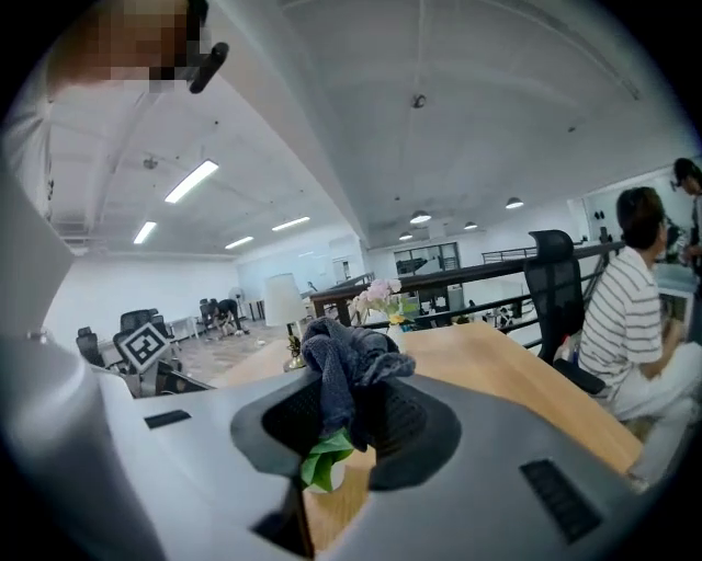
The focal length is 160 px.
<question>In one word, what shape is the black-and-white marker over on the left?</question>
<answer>Square</answer>
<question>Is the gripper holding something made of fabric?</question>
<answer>Yes, it's holding a dark, bluish-grey cloth.</answer>
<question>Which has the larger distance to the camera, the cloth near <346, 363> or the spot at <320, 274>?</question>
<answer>The spot at <320, 274>, it's more distant.</answer>
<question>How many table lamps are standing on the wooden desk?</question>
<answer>Just one.</answer>
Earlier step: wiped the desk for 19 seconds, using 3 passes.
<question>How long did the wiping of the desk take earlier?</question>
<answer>The wiping took 19 seconds.</answer>
